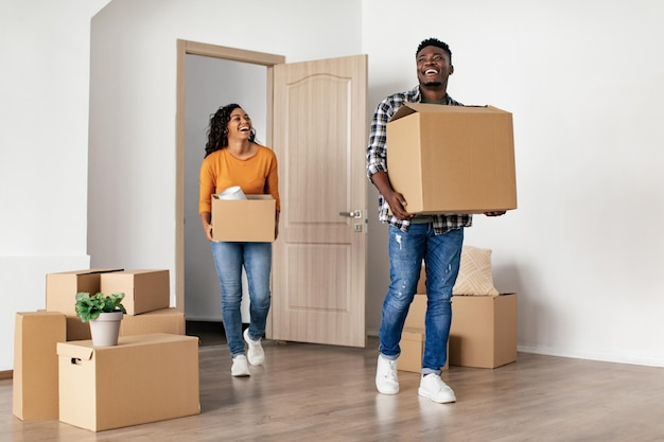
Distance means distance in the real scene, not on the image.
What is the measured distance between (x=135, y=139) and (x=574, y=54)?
8.55ft

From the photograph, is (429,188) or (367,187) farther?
(367,187)

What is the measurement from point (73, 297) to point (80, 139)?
148 centimetres

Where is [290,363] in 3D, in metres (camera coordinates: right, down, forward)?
(-0.23, 0.77, 4.32)

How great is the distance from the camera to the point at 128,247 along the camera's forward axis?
15.5ft

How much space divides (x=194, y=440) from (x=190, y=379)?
39 cm

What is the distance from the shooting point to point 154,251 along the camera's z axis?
481 cm

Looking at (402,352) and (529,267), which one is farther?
(529,267)

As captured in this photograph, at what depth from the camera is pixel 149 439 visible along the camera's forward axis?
2.63 m

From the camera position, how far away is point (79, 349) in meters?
2.76

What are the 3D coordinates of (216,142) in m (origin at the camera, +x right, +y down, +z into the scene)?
(-0.56, -0.38, 3.92)

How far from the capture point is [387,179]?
3.09 metres

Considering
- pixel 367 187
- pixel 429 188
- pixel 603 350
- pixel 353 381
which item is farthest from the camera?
pixel 367 187

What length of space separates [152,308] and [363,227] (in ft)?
6.37

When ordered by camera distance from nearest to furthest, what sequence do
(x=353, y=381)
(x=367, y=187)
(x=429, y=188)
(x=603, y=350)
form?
(x=429, y=188) → (x=353, y=381) → (x=603, y=350) → (x=367, y=187)

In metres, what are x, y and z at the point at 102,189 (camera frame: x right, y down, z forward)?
(-1.33, -0.18, 4.63)

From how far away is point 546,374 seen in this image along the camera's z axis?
394cm

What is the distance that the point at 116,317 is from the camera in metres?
2.80

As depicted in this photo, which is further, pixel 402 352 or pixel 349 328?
pixel 349 328

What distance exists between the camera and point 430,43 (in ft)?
10.3

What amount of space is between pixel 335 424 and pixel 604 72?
8.87 ft

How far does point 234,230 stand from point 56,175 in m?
1.18

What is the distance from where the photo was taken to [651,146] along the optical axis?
4.25 meters
